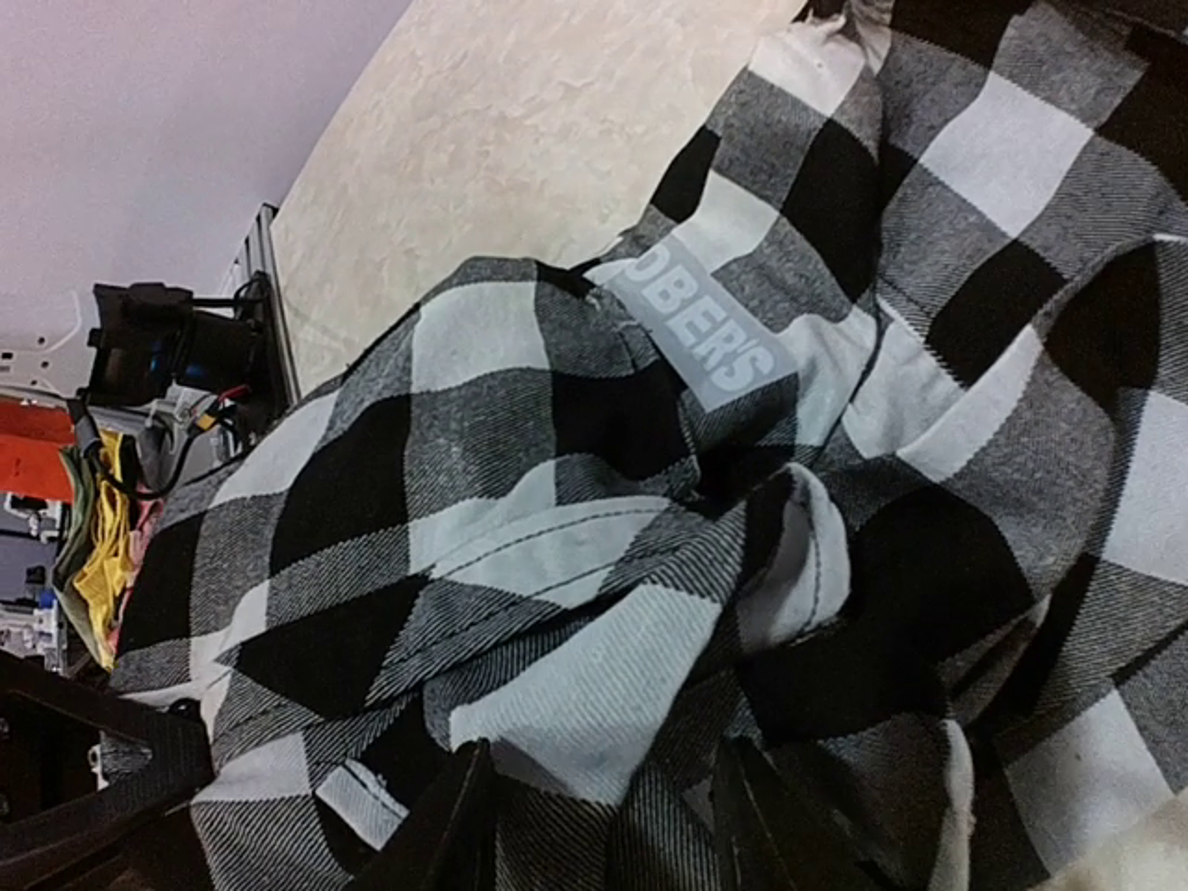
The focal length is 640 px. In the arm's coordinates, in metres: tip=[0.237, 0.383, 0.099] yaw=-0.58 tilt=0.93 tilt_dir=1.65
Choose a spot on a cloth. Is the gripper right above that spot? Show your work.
Cloth: pixel (897, 567)
Where the gripper would land: (604, 769)
Error right in the image ≈ 0.037 m
Error up in the image ≈ 0.031 m
Image right, in the arm's axes = (cos(yaw), sin(yaw)) = (cos(-0.58), sin(-0.58)) = (0.836, -0.548)
Image up, in the arm's axes = (-sin(yaw), cos(yaw)) = (0.548, 0.836)
Move = error right * image right + error up * image up = 0.037 * (0.836, -0.548) + 0.031 * (0.548, 0.836) = (0.048, 0.006) m
New position = tip + move = (0.237, 0.383) + (0.048, 0.006) = (0.285, 0.389) m
Length of the move = sqrt(0.048^2 + 0.006^2) = 0.048 m
Lined up (within 0.02 m)? 0.048 >= 0.02, so no
